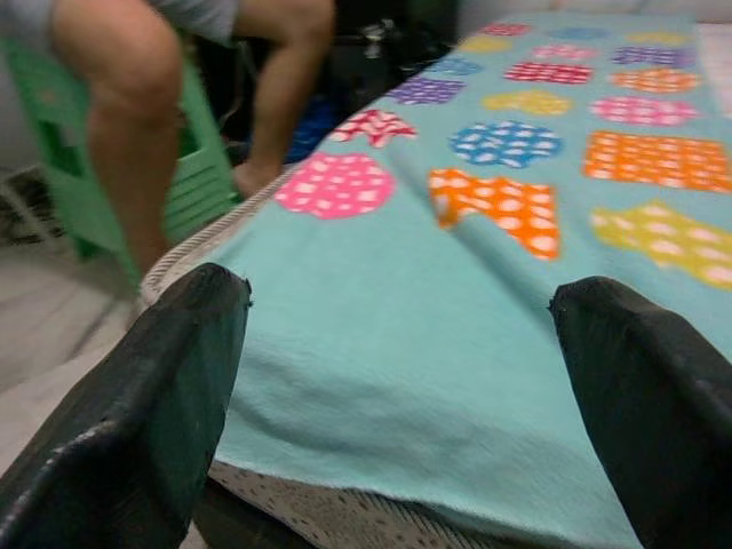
the point at 507,427 observed depth = 237 mm
distance from camera to the point at 47,397 = 801 mm
range to the point at 263,361 = 290 mm
sensor-to-point at 671,60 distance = 821 mm
